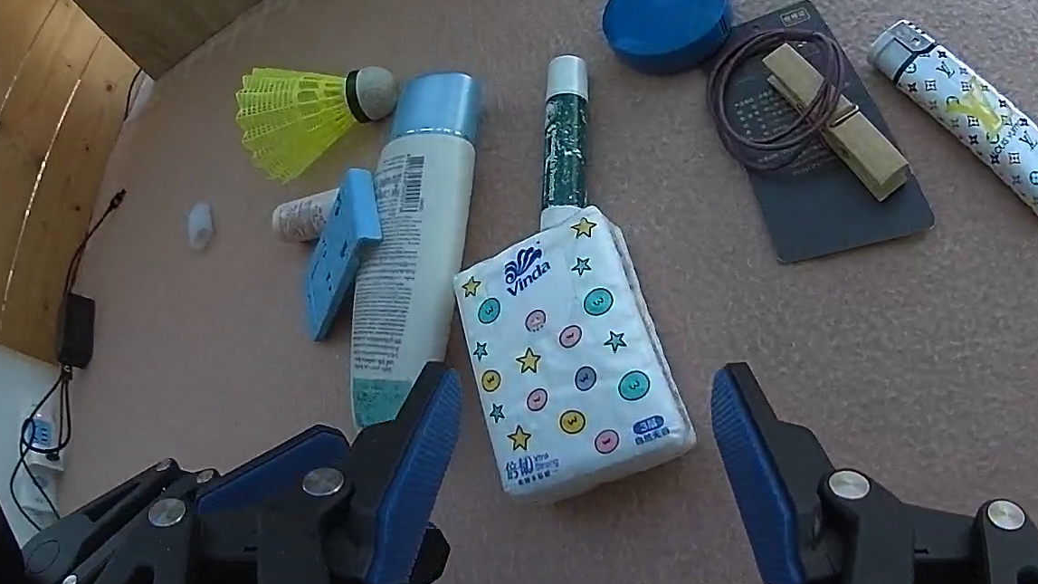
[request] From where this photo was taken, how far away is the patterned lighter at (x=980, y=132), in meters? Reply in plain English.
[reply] The patterned lighter at (x=980, y=132) sits 0.135 m from the camera.
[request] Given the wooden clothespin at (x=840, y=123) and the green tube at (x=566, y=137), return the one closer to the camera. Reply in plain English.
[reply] Of the wooden clothespin at (x=840, y=123) and the green tube at (x=566, y=137), nearest the camera position is the wooden clothespin.
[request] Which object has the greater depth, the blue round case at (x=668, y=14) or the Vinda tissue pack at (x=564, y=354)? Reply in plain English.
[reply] Of the blue round case at (x=668, y=14) and the Vinda tissue pack at (x=564, y=354), the more remote from the camera is the blue round case.
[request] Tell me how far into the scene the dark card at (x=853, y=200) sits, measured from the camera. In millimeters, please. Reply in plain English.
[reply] From where the picture was taken, the dark card at (x=853, y=200) is about 155 mm away.
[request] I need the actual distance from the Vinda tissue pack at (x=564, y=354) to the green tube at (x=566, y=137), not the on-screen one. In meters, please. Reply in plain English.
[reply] The distance of the Vinda tissue pack at (x=564, y=354) from the green tube at (x=566, y=137) is about 0.080 m.
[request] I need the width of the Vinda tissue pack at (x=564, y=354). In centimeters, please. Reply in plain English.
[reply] The Vinda tissue pack at (x=564, y=354) is approximately 5.5 cm in width.
